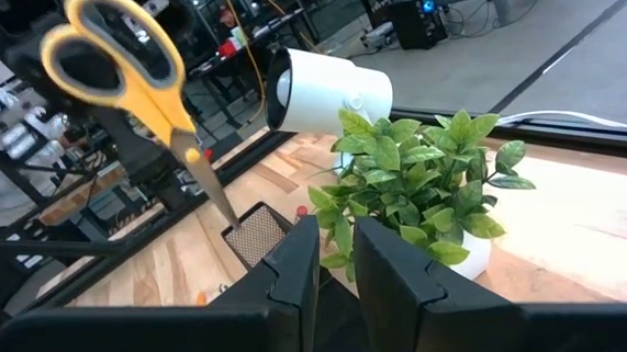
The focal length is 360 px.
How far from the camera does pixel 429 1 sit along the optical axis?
330.5cm

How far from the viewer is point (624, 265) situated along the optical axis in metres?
0.255

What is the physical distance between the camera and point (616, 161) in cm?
32.7

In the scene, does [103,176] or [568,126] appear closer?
[568,126]

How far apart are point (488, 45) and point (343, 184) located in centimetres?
310.0

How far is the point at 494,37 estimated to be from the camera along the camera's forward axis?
2898 mm

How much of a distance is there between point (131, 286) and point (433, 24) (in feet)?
11.646

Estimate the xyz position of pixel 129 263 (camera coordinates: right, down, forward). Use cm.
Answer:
(-34.6, 16.5, 66.5)

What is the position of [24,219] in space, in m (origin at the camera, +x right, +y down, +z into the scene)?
(-1.299, 0.198, 1.577)

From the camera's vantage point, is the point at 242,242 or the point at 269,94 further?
the point at 269,94

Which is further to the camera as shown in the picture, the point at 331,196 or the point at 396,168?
the point at 331,196

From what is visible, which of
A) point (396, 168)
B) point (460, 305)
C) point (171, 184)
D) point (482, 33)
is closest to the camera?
point (460, 305)

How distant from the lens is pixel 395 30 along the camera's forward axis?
143.13 inches

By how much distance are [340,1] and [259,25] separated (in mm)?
1124

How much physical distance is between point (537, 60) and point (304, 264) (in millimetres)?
2776

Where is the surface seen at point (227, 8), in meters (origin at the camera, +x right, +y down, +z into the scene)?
(-0.990, -1.943, 4.094)

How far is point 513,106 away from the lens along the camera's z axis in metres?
2.025

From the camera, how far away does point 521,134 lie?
403 mm

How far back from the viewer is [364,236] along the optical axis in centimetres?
9.2

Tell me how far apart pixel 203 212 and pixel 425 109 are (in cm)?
215.4

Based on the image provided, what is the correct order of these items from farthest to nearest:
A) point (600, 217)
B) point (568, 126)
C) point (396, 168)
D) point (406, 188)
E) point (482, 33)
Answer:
point (482, 33), point (568, 126), point (600, 217), point (406, 188), point (396, 168)

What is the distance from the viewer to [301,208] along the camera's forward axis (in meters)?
0.515

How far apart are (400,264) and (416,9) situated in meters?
3.721
